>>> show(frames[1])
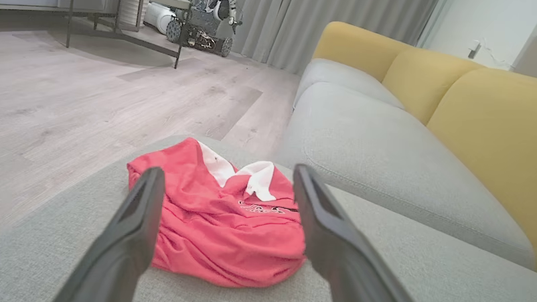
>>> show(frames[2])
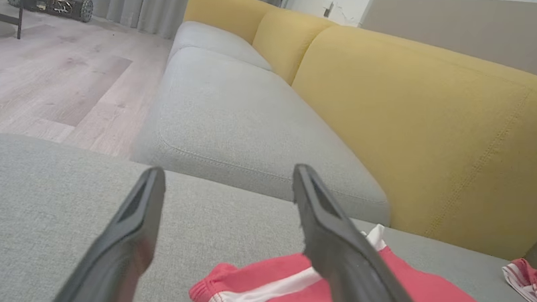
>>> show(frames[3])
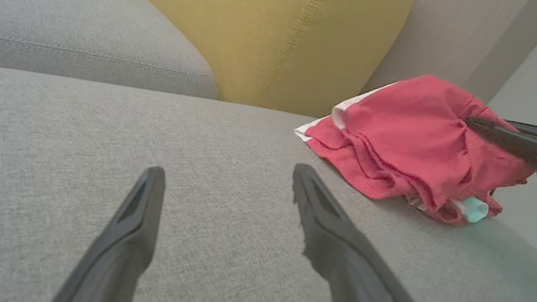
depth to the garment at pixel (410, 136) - 0.36 m.
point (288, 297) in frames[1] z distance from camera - 0.29 m.
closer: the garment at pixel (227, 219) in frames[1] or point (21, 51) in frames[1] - The garment at pixel (227, 219) in frames[1].
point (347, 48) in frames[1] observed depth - 2.86 m.
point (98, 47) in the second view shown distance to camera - 2.17 m.
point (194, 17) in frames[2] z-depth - 2.67 m.
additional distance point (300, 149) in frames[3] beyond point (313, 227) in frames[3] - 0.26 m.
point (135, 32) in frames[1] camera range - 2.92 m.
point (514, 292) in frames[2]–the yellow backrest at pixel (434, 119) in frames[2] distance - 0.39 m.
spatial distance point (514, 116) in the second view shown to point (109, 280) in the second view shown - 0.77 m.
